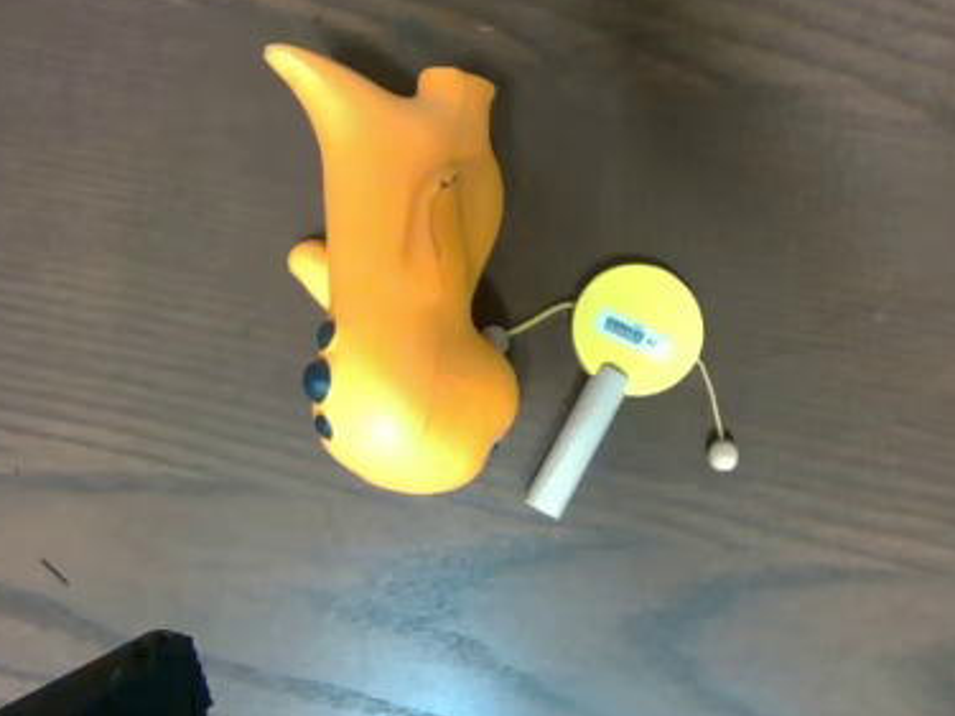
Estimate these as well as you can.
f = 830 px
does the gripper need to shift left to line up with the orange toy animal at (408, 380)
Yes.

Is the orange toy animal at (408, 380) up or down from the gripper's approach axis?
down

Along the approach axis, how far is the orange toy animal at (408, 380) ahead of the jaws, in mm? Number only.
156

